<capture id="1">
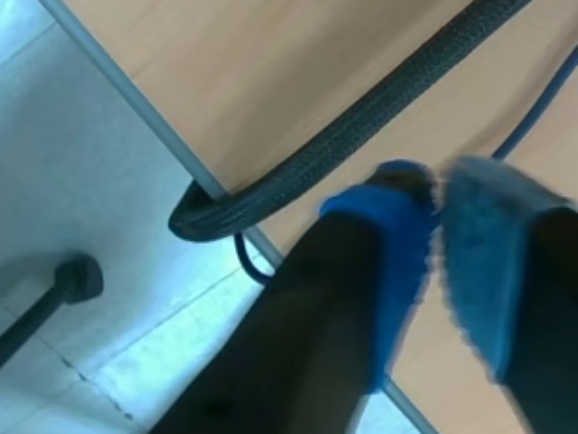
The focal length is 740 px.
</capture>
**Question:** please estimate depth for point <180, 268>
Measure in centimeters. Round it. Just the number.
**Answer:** 118

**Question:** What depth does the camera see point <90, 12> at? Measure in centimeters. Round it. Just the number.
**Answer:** 29

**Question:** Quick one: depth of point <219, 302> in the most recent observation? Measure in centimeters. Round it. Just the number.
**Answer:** 121

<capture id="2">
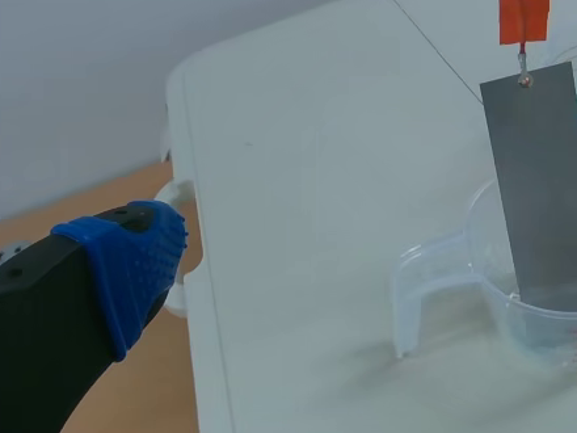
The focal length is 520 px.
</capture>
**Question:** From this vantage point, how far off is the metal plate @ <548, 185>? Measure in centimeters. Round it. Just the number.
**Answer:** 25

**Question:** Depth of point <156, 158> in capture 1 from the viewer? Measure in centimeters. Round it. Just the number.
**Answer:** 110

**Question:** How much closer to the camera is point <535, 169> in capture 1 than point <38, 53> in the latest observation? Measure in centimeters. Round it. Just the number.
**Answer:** 39

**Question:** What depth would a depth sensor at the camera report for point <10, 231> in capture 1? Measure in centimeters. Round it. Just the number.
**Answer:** 115

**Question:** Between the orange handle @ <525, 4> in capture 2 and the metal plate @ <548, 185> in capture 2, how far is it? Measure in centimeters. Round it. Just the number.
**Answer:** 9

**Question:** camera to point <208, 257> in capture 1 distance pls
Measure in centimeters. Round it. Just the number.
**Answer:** 117

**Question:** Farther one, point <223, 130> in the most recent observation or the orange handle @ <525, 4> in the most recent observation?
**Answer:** point <223, 130> in the most recent observation

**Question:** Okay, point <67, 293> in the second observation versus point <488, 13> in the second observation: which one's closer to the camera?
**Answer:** point <67, 293> in the second observation

